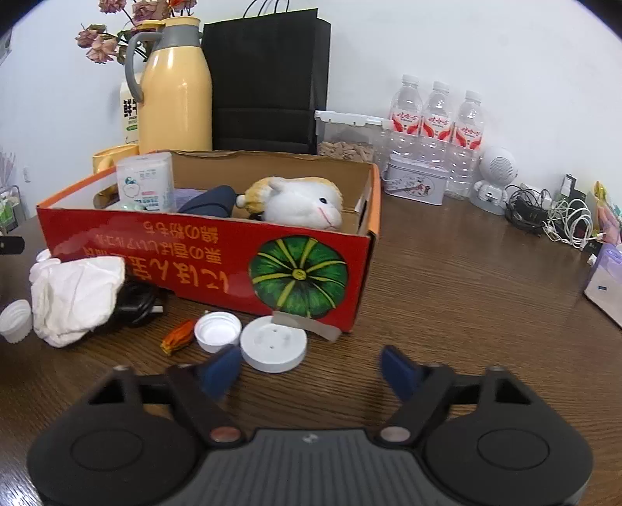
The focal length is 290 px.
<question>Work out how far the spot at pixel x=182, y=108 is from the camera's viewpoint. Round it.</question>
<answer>0.37 m</answer>
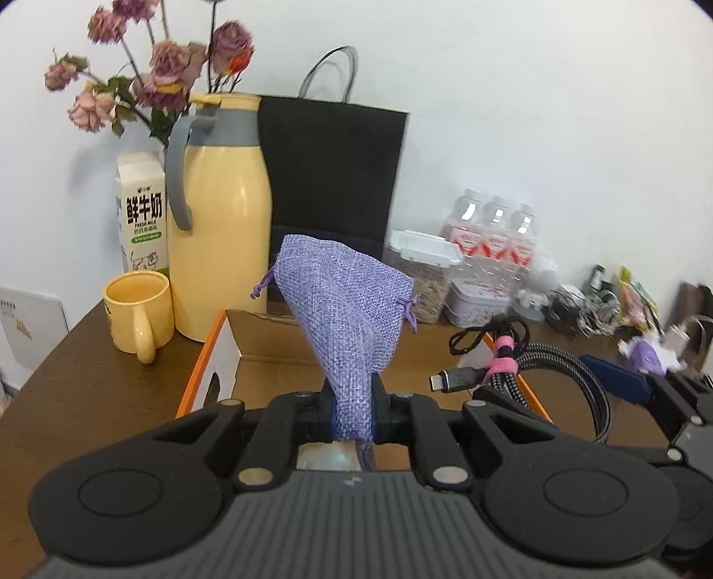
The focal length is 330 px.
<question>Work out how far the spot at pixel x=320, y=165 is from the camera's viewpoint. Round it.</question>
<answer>0.47 m</answer>
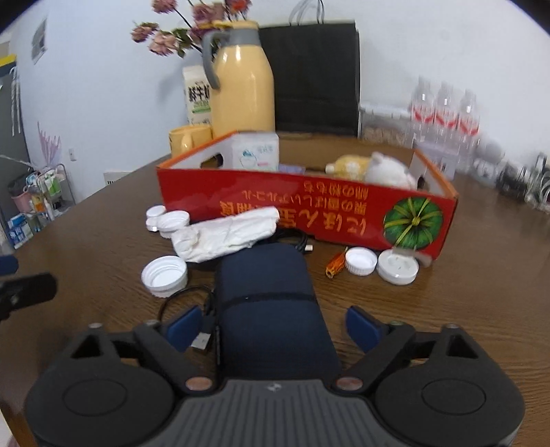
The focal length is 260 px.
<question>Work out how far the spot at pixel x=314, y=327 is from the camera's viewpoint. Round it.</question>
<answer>0.15 m</answer>
